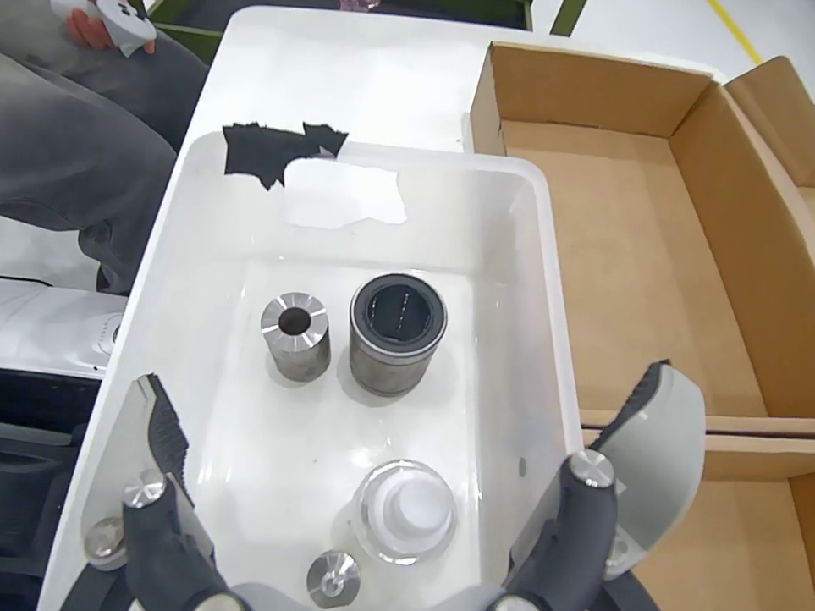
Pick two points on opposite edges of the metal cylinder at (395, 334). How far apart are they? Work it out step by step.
Real size: about 4.8 cm
Endpoints: (350, 334), (443, 334)
Size in pixels = 443 - 350 = 93 px
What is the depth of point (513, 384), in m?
0.229
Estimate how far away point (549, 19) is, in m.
1.674
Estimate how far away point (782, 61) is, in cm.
31.6
